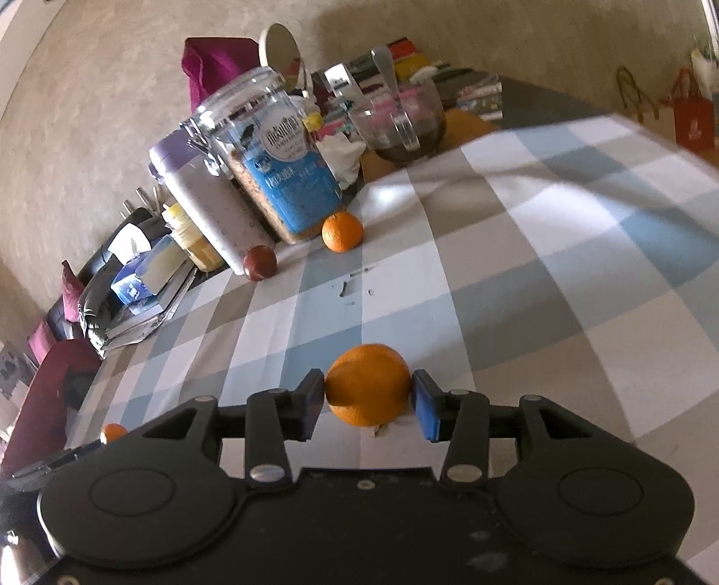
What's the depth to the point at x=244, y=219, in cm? Around 36.0 cm
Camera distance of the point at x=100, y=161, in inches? Around 51.6 in
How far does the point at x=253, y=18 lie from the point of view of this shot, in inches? Around 37.9 in
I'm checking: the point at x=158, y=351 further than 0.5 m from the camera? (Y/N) N
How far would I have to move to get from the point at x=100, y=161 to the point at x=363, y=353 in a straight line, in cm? Around 204.7 cm
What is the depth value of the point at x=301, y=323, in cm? Around 26.1 cm
